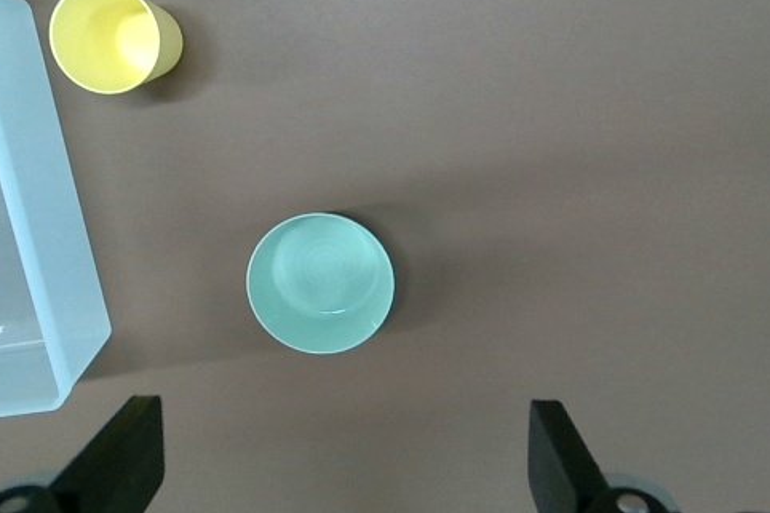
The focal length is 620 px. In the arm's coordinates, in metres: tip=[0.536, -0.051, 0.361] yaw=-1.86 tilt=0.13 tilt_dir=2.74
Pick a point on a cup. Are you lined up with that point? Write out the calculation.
Cup: at (115, 40)
Where the gripper would land: (382, 155)
Error right in the picture ≈ -0.213 m
Error up in the picture ≈ 0.100 m
Picture right, in the arm's axes = (cos(yaw), sin(yaw)) = (cos(-1.86), sin(-1.86)) = (-0.285, -0.958)
Picture up, in the arm's axes = (-sin(yaw), cos(yaw)) = (0.958, -0.285)
Move = error right × picture right + error up × picture up = -0.213 × (-0.285, -0.958) + 0.100 × (0.958, -0.285) = (0.157, 0.176) m
Target = tip + move = (0.536, -0.051) + (0.157, 0.176) = (0.693, 0.125) m
Distance to move = √(0.157² + 0.176²) = 0.236 m
Lined up (within 0.02 m)? 0.236 ≥ 0.02, so no
